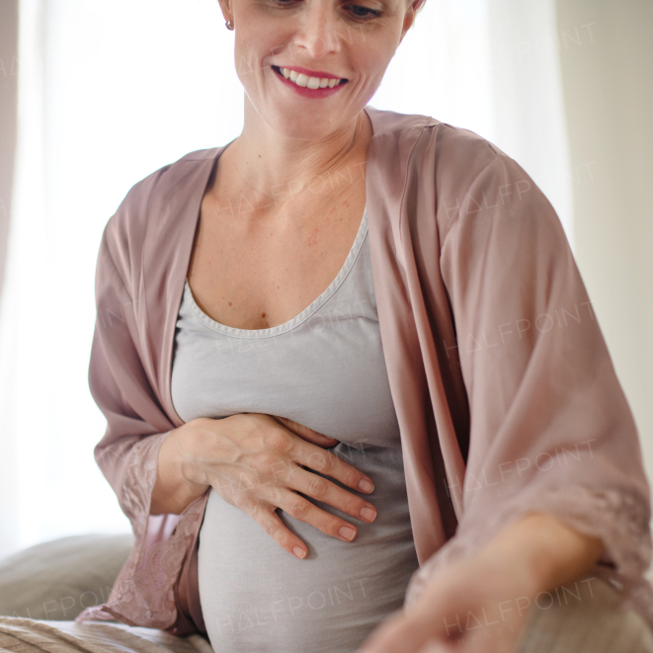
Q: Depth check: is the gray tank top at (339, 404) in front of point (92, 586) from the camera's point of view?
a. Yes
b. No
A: a
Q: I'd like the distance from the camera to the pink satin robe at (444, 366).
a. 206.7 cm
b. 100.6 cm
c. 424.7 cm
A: b
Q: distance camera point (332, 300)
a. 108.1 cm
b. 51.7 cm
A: a
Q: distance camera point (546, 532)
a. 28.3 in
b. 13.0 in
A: a
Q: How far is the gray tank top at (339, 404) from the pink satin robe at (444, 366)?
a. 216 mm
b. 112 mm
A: b
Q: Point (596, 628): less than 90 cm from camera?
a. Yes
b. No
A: a
